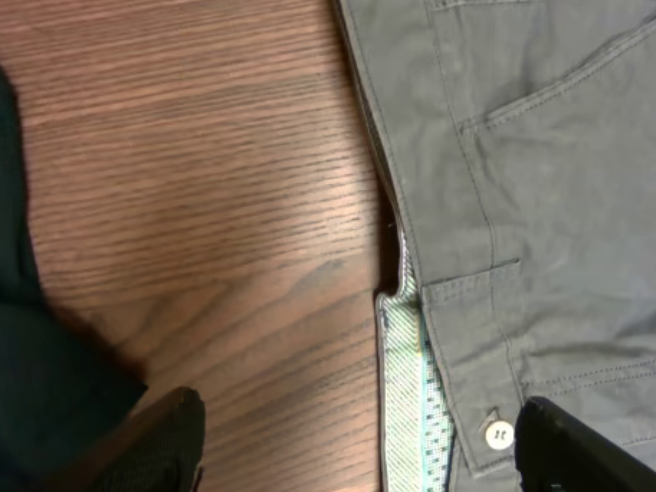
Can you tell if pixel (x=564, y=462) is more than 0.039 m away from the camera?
yes
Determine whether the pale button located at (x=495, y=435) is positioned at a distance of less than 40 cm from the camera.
yes
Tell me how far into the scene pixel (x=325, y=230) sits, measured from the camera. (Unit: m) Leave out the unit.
0.235
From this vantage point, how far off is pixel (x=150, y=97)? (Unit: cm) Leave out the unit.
22.7
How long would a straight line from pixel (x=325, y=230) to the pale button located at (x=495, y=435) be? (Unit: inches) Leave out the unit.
5.6
